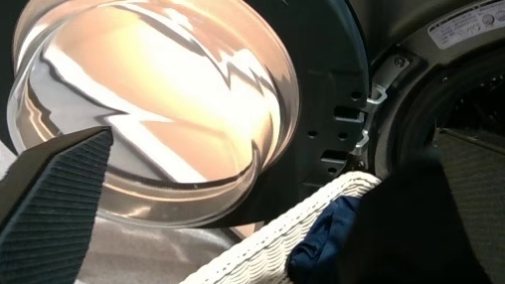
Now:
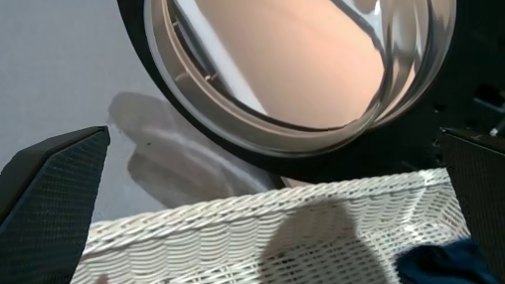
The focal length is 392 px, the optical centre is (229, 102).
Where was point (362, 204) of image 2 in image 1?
[277, 245]
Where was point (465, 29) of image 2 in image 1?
[303, 70]
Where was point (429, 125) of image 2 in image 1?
[312, 149]
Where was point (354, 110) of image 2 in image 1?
[241, 166]
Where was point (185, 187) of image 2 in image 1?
[131, 265]
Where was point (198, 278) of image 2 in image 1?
out of view
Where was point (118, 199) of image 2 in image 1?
out of view
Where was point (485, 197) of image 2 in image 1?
on the gripper
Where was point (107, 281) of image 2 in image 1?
out of view
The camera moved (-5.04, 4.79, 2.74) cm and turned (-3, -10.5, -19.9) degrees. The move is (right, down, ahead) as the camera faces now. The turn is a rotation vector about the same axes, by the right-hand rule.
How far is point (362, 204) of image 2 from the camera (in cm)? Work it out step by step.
Match in image 1: (277, 245)
Lens distortion: small
Corrected for the turn = (277, 245) rotated by (3, 10.5, 19.9) degrees = (300, 246)
Shift in x = 300 − 362 = -62 px
Pixels from centre = 300 − 229 = 71 px
Depth = (focal length × move right − pixels from centre × move ahead) ÷ shift = (392 × (-5.04) − 71 × 2.74) ÷ (-62) = (-1975.68 − 194.54) ÷ (-62) = -2170.22 ÷ (-62) = 35.0 cm
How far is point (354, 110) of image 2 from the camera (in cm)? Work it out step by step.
Match in image 1: (241, 166)
Lens distortion: small
Corrected for the turn = (241, 166) rotated by (3, 10.5, 19.9) degrees = (293, 159)
Shift in x = 293 − 354 = -61 px
Pixels from centre = 293 − 229 = 64 px
Depth = (focal length × move right − pixels from centre × move ahead) ÷ shift = (392 × (-5.04) − 64 × 2.74) ÷ (-61) = (-1975.68 − 175.36) ÷ (-61) = -2151.04 ÷ (-61) = 35.3 cm
